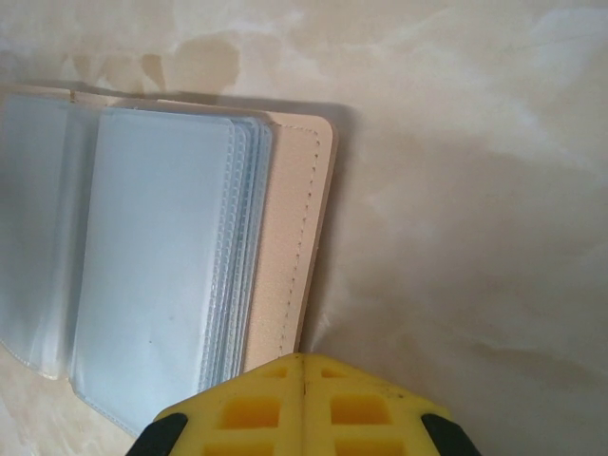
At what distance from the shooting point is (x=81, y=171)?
120mm

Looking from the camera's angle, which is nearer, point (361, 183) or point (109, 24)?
point (361, 183)

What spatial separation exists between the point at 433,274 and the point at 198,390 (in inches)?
2.66

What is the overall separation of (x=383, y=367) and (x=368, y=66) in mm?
70

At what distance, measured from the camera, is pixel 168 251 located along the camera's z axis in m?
0.100

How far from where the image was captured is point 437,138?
80mm

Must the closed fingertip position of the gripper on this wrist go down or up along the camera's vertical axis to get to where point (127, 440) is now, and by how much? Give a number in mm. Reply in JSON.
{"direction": "down", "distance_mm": 36}

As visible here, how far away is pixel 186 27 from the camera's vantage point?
11.1 centimetres

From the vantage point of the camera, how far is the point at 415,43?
81 millimetres

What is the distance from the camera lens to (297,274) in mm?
90

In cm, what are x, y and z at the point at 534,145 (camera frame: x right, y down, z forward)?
(4.4, -1.7, 7.1)

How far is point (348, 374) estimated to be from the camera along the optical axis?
7.8cm

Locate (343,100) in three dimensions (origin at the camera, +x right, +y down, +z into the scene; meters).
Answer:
(0.009, -0.031, 0.089)

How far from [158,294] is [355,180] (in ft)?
0.203

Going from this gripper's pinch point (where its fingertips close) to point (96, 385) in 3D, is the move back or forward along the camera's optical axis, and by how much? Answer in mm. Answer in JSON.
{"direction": "forward", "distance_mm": 26}

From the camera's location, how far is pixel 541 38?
70 millimetres

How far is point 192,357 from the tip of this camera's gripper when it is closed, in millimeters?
31

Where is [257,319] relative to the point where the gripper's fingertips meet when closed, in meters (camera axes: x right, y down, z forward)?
(-0.012, -0.013, 0.000)

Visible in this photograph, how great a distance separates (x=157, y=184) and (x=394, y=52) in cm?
6.9

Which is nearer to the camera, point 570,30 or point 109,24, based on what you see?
point 570,30

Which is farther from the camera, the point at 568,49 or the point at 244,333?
the point at 244,333

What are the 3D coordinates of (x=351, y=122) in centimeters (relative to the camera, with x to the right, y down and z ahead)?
(1.1, -2.6, 8.8)

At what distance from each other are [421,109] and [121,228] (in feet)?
0.289

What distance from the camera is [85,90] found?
0.436 ft

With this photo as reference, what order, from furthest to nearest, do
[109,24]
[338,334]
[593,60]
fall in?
[109,24], [338,334], [593,60]

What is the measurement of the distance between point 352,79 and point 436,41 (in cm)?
1.9

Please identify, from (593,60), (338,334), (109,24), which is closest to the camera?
(593,60)
